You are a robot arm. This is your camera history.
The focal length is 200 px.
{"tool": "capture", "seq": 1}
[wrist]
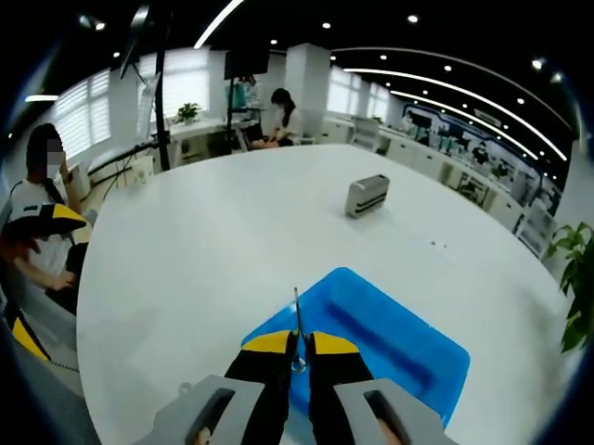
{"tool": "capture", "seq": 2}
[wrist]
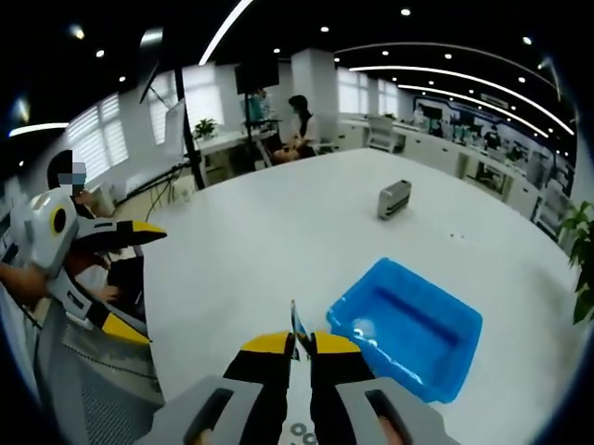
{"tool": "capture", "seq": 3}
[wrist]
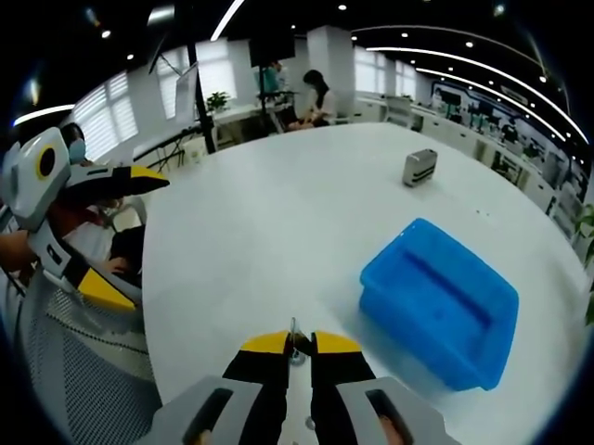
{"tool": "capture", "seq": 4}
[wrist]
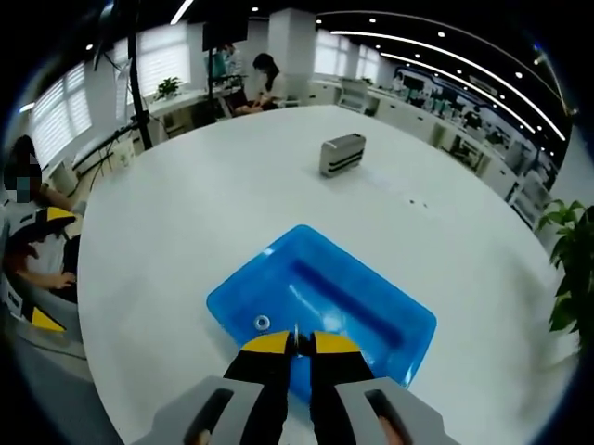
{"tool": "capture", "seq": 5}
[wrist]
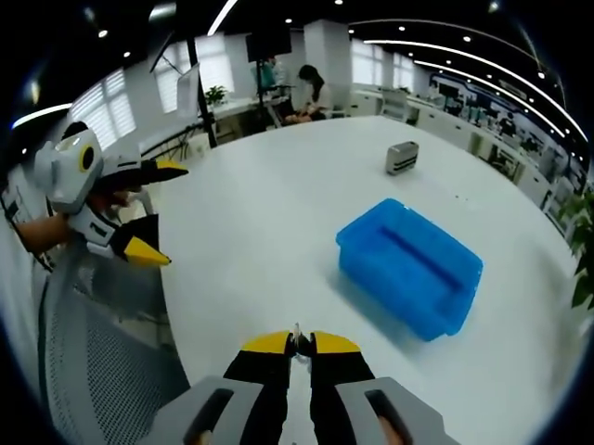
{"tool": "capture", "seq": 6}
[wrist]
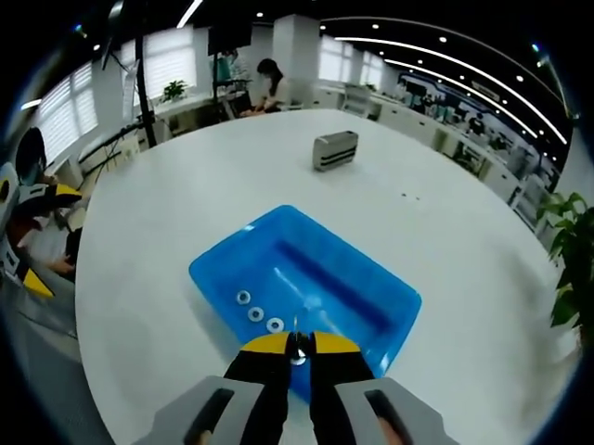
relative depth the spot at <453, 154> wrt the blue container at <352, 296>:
264.3 cm
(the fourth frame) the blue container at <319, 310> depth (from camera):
19.1 cm
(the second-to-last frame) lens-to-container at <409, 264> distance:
23.7 cm
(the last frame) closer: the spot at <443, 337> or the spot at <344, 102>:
The spot at <443, 337>
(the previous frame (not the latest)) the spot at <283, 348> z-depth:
8.1 cm
